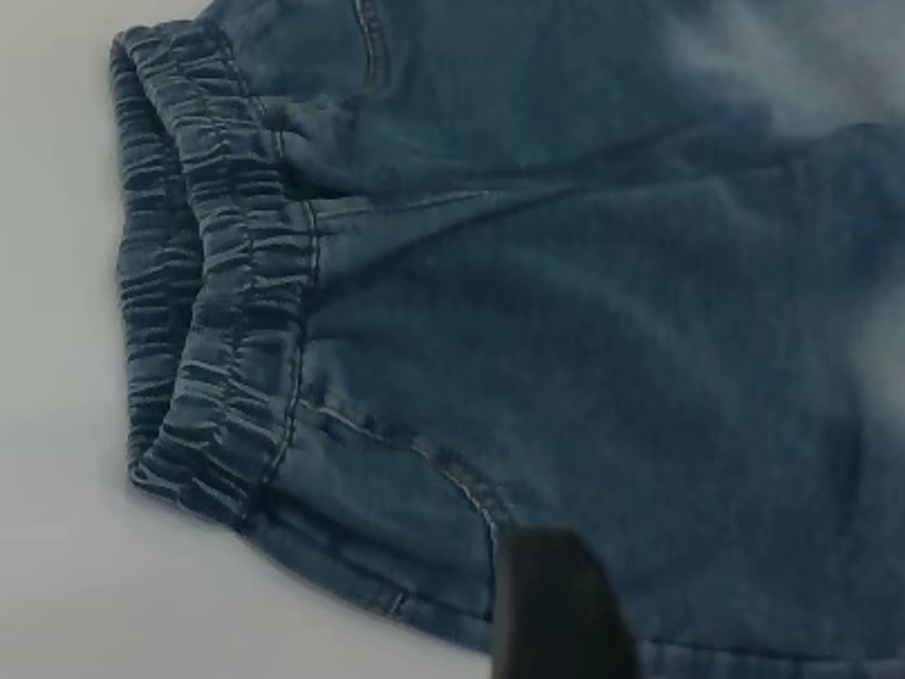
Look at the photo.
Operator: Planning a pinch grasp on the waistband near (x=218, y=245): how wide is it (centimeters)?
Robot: It's about 7.4 centimeters across.
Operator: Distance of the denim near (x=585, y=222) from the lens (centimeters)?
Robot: Roughly 55.5 centimeters from the viewpoint.
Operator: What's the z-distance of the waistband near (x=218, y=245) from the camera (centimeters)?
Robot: Roughly 51.9 centimeters from the viewpoint.
